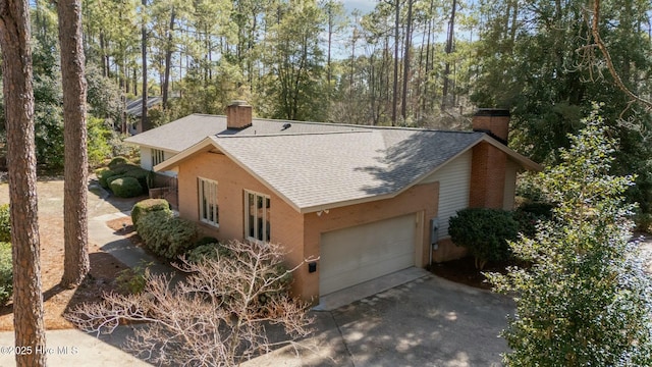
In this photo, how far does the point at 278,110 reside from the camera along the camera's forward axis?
36500mm

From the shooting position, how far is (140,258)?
45.8ft

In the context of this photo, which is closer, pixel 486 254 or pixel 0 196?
pixel 486 254

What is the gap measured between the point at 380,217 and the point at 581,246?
692 centimetres

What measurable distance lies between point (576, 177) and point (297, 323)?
4968 mm

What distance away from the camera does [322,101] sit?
36062 millimetres

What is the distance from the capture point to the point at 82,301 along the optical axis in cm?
1050

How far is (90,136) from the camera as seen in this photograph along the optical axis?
27516 millimetres

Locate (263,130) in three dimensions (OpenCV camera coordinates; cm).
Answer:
(-297, -249, 1977)

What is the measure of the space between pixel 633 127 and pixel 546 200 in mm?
4432

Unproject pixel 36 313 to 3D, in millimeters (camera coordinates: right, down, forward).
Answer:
(-4830, 2165, 6949)

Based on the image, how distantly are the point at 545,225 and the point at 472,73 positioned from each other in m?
19.6

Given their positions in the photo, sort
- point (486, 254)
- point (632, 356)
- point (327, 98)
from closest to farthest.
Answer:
point (632, 356), point (486, 254), point (327, 98)

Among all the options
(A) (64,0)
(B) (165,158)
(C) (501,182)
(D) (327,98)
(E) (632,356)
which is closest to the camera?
(E) (632,356)

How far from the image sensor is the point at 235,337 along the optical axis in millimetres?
5789

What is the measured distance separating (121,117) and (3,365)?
2974 centimetres

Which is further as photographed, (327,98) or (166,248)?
(327,98)

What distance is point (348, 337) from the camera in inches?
357

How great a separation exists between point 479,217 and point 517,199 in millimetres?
10616

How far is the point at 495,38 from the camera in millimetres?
20812

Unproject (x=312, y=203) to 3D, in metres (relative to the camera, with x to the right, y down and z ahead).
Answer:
(-0.32, 0.46, 9.56)

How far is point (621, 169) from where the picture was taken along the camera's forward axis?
17.8 metres

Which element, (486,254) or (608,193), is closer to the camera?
(608,193)
